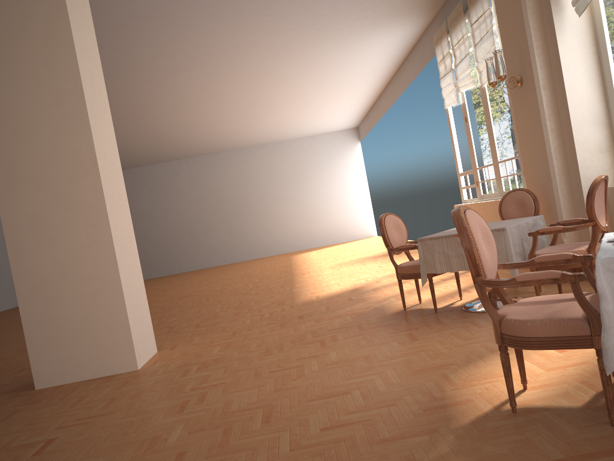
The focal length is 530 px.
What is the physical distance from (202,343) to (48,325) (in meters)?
1.39

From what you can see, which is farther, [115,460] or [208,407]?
[208,407]

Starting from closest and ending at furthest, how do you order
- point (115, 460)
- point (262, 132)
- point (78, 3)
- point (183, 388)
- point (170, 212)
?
point (115, 460) < point (183, 388) < point (78, 3) < point (262, 132) < point (170, 212)

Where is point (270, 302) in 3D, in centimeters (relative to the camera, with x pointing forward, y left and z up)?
(725, 49, -89)

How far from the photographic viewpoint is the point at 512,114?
21.6 feet

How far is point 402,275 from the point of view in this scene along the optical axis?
4.84m

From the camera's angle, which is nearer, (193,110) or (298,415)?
(298,415)

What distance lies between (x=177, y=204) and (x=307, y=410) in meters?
17.0

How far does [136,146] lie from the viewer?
15.2 m

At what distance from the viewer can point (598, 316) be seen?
202 cm

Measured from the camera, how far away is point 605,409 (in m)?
2.20

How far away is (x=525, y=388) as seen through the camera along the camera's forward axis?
257 centimetres

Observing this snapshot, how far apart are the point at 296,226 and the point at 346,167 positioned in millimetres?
2803

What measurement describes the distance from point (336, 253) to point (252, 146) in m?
6.67

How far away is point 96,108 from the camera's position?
4.78m

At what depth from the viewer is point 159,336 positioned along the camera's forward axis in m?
6.14

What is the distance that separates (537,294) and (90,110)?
3.97 meters

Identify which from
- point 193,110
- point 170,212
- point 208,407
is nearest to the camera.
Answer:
point 208,407

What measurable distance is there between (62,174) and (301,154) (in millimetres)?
14989

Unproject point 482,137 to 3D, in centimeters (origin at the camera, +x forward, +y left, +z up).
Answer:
(770, -254, 144)

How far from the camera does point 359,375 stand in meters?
3.28

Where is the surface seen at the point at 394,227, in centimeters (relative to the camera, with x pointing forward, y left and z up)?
(510, -84, 9)
